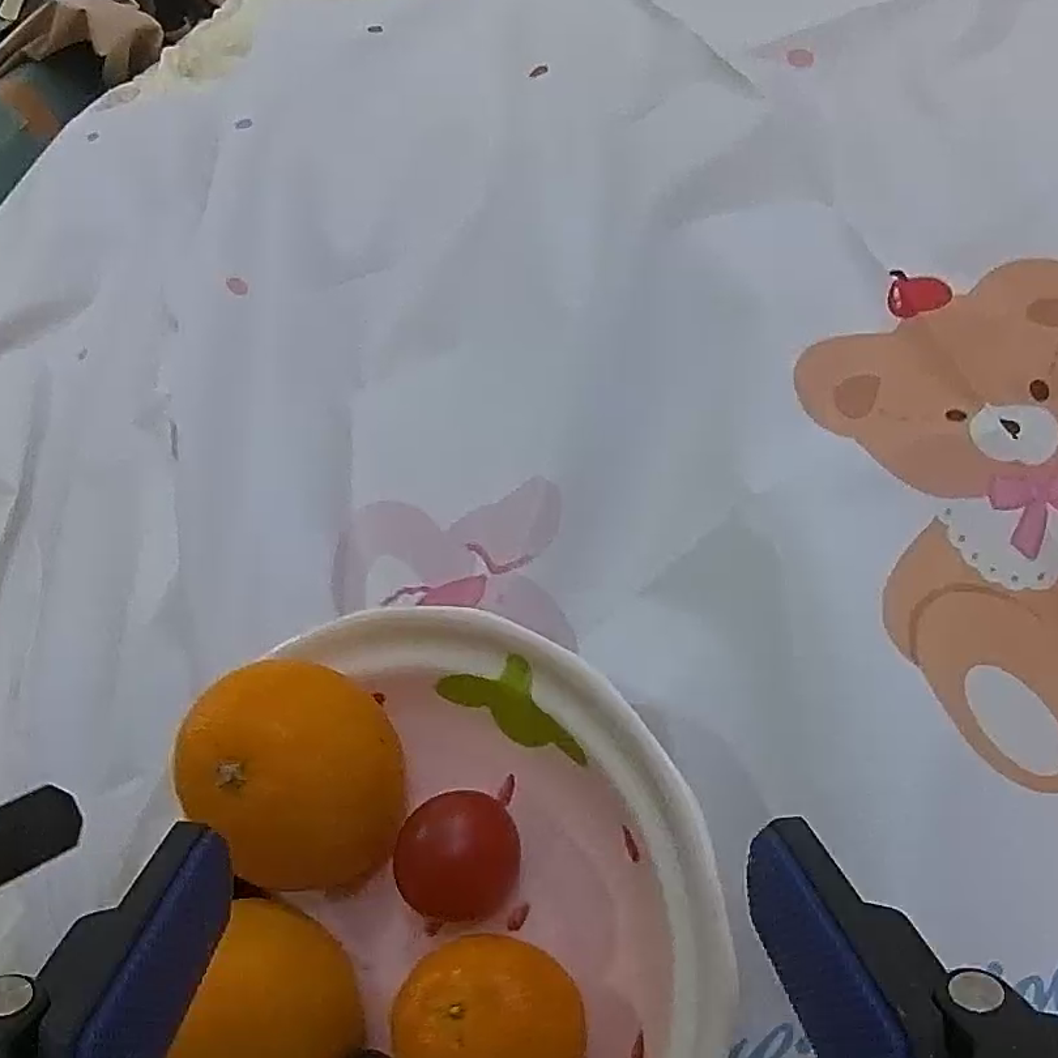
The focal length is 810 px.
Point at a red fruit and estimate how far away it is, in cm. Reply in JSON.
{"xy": [457, 856], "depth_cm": 18.4}
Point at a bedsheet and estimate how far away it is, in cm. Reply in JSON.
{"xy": [523, 274], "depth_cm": 26.9}
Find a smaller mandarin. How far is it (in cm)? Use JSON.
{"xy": [490, 1028], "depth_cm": 15.2}
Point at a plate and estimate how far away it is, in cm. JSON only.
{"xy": [660, 797], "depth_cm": 16.1}
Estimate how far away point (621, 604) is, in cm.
20.2
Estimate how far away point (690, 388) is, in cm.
21.2
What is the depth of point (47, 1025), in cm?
6.8
